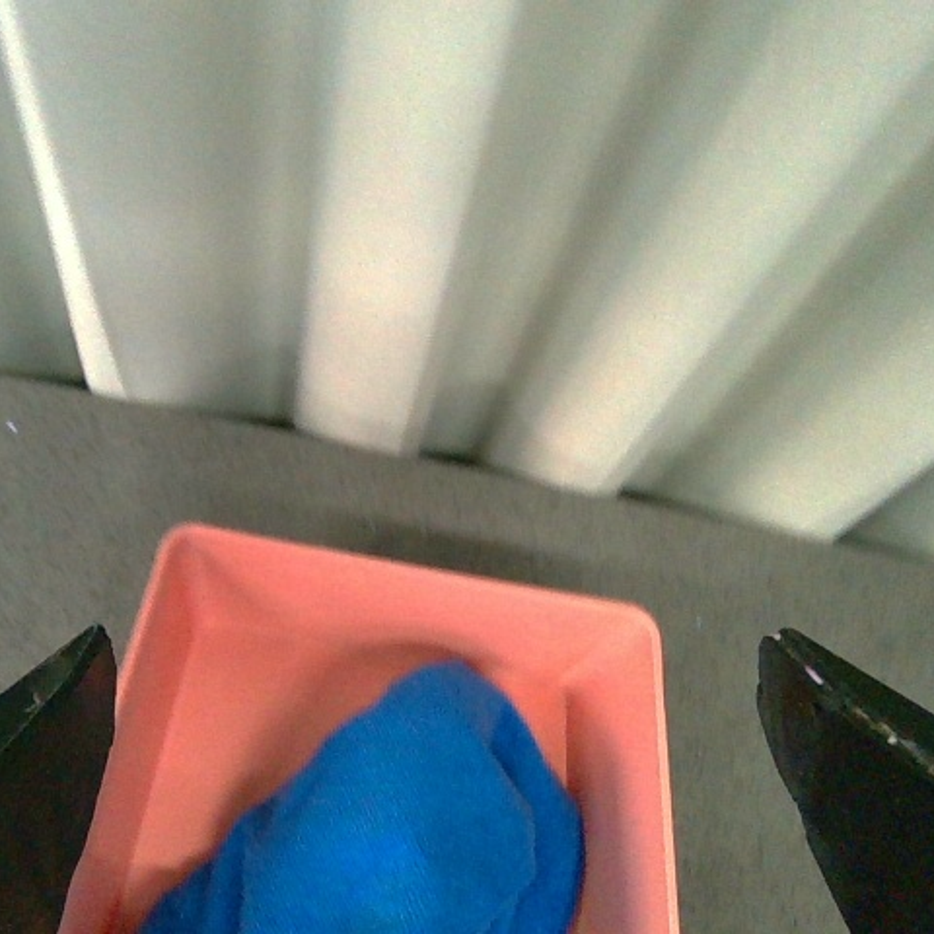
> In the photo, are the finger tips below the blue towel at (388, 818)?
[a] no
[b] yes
[a]
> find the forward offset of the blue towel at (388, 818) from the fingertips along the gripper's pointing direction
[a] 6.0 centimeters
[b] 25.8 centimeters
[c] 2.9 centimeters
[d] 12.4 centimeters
[d]
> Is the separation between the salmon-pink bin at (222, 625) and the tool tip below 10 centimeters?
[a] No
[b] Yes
[a]
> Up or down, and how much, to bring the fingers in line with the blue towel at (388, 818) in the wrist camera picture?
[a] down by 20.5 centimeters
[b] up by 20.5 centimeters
[a]
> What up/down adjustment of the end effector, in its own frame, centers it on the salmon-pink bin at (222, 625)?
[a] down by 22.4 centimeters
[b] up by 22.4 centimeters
[a]
